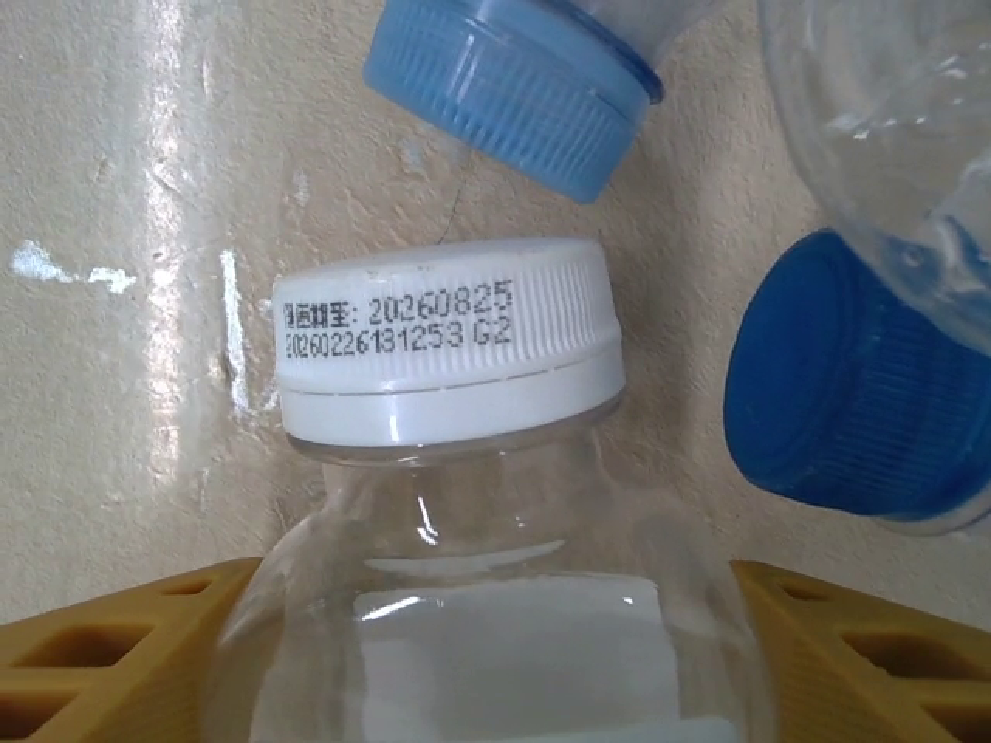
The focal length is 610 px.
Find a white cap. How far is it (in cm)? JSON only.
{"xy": [438, 344], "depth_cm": 5.6}
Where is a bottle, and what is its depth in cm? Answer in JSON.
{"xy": [545, 84], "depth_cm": 5.7}
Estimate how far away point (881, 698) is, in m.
0.057
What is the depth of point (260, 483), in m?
0.101
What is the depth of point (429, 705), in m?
0.063
